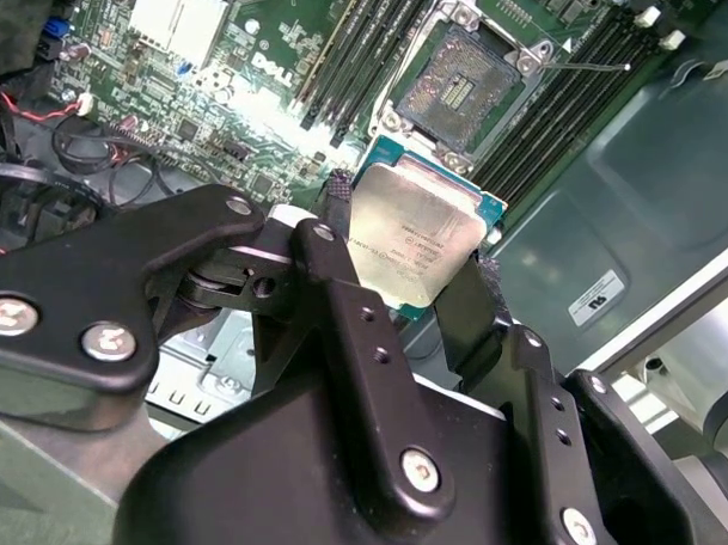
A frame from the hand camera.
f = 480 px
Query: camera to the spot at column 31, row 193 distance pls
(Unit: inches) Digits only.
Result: 10.3
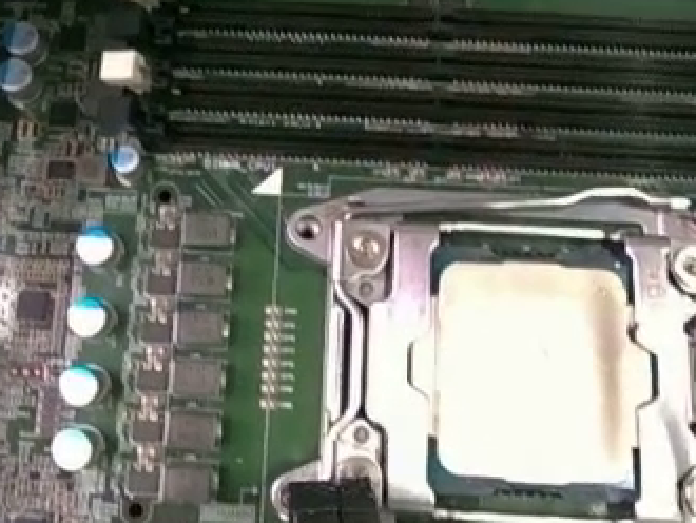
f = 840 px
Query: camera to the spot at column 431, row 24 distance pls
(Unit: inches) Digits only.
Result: 7.5
